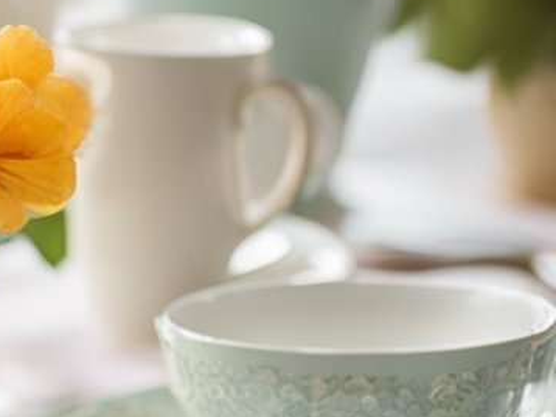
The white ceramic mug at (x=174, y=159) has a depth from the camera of 136 centimeters.
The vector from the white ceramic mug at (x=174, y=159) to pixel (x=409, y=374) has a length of 26 centimeters.
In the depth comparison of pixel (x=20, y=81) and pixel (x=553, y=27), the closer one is pixel (x=20, y=81).
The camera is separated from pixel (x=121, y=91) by 135 centimeters.
